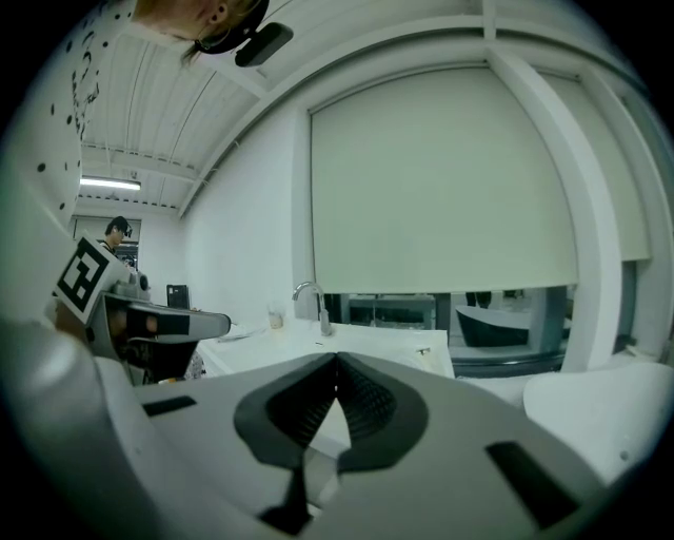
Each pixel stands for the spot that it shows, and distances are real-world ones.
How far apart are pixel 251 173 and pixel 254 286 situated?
1.017 metres

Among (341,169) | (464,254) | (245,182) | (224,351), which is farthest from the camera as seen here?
(245,182)

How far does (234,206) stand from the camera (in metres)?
1.341

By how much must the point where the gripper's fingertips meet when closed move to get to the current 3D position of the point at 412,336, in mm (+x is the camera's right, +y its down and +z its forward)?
(302, 206, 455)

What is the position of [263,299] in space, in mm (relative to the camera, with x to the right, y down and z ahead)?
(-522, 200, 1062)

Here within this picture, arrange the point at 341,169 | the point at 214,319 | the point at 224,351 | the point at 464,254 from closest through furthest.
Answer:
the point at 214,319 < the point at 224,351 < the point at 464,254 < the point at 341,169

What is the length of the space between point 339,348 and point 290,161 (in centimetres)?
116.4

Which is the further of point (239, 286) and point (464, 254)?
point (239, 286)

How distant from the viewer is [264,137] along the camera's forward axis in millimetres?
1140

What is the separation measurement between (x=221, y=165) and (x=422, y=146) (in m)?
2.462

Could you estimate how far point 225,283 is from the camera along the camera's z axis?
55.53 inches

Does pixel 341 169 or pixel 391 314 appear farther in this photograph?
pixel 391 314

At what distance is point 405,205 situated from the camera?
0.757 metres

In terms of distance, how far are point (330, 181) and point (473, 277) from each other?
100.8cm

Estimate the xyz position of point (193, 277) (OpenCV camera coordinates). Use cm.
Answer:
(-251.7, 12.2, 221.3)

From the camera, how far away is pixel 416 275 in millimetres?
737

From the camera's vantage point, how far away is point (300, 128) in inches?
39.31

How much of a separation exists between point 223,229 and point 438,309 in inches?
78.25

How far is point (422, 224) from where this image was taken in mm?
718

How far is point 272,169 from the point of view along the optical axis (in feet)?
3.406

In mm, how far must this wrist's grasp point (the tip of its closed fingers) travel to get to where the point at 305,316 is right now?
938

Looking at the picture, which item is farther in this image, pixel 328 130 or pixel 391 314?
pixel 391 314

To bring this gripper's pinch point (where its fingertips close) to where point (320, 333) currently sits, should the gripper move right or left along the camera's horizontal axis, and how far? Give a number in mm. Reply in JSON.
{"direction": "left", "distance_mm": 73}

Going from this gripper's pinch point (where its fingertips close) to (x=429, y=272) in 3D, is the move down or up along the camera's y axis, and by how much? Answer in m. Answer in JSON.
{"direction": "up", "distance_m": 0.045}

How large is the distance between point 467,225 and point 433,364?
65.0cm

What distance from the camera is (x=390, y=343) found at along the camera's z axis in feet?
1.879

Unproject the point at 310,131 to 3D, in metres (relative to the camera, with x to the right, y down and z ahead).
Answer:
(-0.231, -1.197, 1.092)
